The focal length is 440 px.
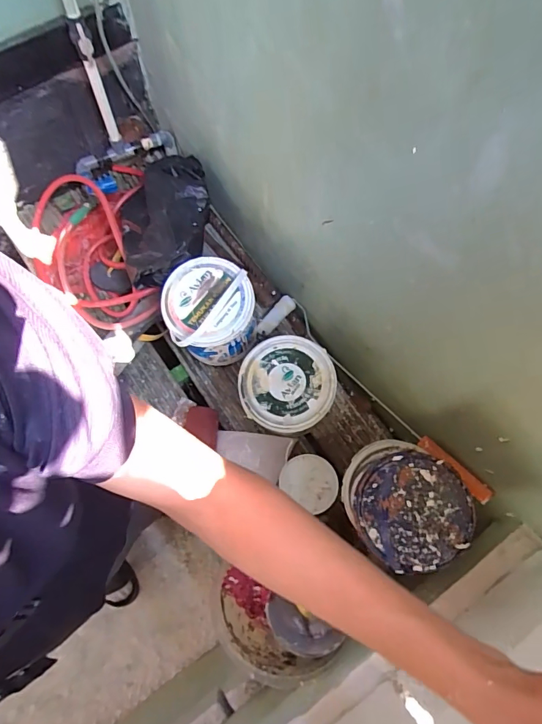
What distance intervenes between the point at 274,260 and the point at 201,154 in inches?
11.92

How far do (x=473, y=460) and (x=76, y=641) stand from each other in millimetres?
1279

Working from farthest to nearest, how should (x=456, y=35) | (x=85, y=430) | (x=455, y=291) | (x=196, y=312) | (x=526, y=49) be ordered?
1. (x=196, y=312)
2. (x=455, y=291)
3. (x=456, y=35)
4. (x=526, y=49)
5. (x=85, y=430)

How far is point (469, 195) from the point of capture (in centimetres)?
44.5

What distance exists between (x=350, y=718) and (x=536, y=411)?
0.482 m

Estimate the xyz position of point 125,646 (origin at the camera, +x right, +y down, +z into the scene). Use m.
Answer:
(-0.443, 0.862, 1.322)

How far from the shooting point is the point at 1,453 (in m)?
0.228

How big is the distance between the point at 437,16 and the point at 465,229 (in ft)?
0.621

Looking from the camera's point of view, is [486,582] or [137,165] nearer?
[486,582]

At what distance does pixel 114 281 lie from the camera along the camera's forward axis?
42.05 inches

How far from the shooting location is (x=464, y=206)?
459 mm

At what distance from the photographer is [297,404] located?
2.669ft

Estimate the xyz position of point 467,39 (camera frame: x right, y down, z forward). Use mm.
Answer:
(150, -247, 349)

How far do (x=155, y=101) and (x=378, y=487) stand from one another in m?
0.959

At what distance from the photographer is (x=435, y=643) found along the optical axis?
285mm

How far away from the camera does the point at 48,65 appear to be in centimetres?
82.3

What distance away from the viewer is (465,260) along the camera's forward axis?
49.9 centimetres

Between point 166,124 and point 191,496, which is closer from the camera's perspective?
point 191,496

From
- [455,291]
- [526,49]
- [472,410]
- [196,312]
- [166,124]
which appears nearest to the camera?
[526,49]

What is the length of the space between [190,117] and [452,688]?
1062 millimetres

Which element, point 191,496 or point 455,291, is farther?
point 455,291

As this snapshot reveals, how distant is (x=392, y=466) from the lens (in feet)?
1.998

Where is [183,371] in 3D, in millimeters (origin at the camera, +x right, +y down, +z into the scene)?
(-208, 23, 1037)
